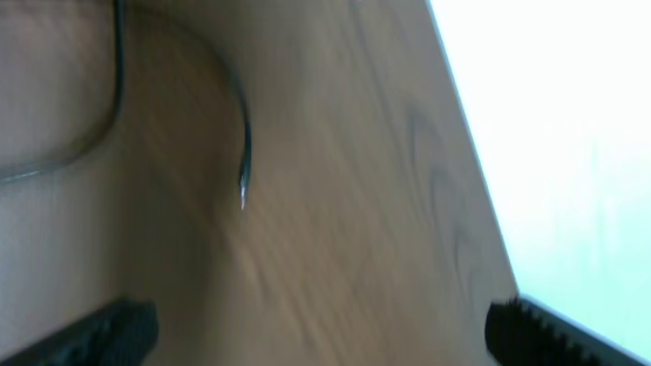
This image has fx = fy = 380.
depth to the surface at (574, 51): 37 cm
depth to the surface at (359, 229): 39 cm
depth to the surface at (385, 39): 39 cm
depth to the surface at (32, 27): 20 cm
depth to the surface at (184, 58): 25 cm
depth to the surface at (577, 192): 48 cm
